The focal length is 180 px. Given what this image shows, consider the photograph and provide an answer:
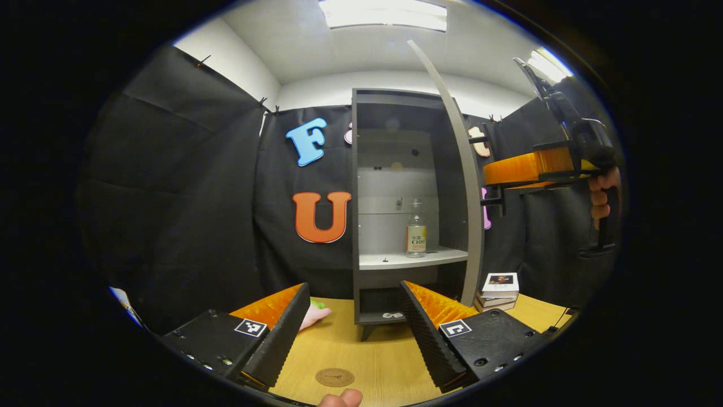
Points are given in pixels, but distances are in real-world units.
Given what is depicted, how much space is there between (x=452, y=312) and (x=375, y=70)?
7.549ft

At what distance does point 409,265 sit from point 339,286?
1.819 feet

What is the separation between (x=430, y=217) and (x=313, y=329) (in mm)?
699

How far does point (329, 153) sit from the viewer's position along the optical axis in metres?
0.993

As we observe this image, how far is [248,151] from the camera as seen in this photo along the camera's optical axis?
2.831ft

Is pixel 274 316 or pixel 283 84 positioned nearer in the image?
pixel 274 316

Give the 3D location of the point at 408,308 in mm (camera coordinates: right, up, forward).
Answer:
(39, -93, 117)

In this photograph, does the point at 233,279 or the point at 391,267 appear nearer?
the point at 391,267

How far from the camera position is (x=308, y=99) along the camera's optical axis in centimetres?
152.2

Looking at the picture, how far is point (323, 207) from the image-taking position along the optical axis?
91.5cm

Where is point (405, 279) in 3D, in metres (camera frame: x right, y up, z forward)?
(0.193, -0.355, 0.679)

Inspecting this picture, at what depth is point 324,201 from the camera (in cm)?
92.2

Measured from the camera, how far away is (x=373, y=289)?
2.193 ft

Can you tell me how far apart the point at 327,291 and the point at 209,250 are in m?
0.652

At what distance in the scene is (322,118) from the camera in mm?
1042

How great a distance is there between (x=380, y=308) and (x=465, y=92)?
2226 millimetres

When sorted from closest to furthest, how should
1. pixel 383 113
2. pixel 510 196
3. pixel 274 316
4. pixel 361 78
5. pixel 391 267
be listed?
pixel 274 316
pixel 391 267
pixel 383 113
pixel 510 196
pixel 361 78

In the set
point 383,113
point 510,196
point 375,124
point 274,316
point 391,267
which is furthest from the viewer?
point 510,196

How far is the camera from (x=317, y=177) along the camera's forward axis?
0.959 metres

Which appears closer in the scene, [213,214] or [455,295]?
[455,295]

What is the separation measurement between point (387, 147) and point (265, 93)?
1.631 metres

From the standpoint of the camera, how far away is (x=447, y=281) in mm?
577

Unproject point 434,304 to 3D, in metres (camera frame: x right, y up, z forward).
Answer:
(0.052, -0.079, 0.100)
